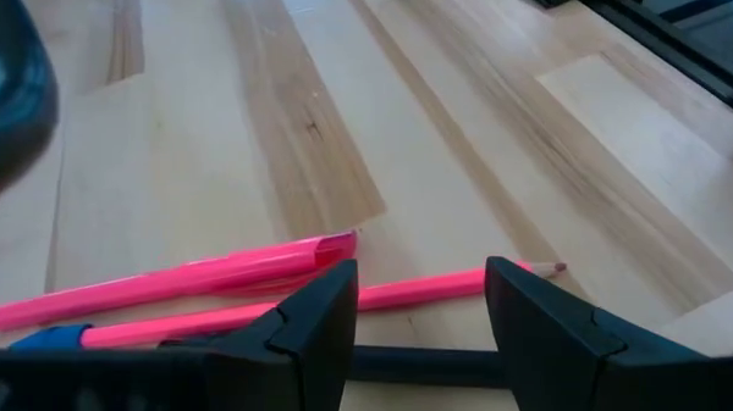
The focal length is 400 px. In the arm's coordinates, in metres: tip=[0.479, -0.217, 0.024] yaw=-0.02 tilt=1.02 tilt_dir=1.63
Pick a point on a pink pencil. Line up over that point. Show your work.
Pink pencil: at (413, 292)
Spot straight below the gripper: (428, 310)
Offset right in the picture ≈ -0.004 m
Offset up in the picture ≈ 0.004 m
Picture right, in the arm's axes = (cos(yaw), sin(yaw)) = (cos(-0.02), sin(-0.02)) = (1.000, -0.020)
Picture up, in the arm's axes = (-sin(yaw), cos(yaw)) = (0.020, 1.000)
Move = offset right × picture right + offset up × picture up = -0.004 × (1.000, -0.020) + 0.004 × (0.020, 1.000) = (-0.004, 0.004) m
New position = tip + move = (0.479, -0.217) + (-0.004, 0.004) = (0.475, -0.213) m
Distance to move = √((-0.004)² + 0.004²) = 0.006 m
Lined up before the move (within 0.02 m)? 0.006 < 0.02, so yes
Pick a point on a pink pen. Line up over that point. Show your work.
Pink pen: at (271, 270)
Spot straight below the gripper: (428, 310)
Offset right in the picture ≈ -0.051 m
Offset up in the picture ≈ 0.014 m
Picture right, in the arm's axes = (cos(yaw), sin(yaw)) = (cos(-0.02), sin(-0.02)) = (1.000, -0.020)
Picture up, in the arm's axes = (-sin(yaw), cos(yaw)) = (0.020, 1.000)
Move = offset right × picture right + offset up × picture up = -0.051 × (1.000, -0.020) + 0.014 × (0.020, 1.000) = (-0.051, 0.015) m
New position = tip + move = (0.479, -0.217) + (-0.051, 0.015) = (0.428, -0.202) m
Distance to move = √((-0.051)² + 0.015²) = 0.053 m
Lined up before the move (within 0.02 m)? 0.053 ≥ 0.02, so no
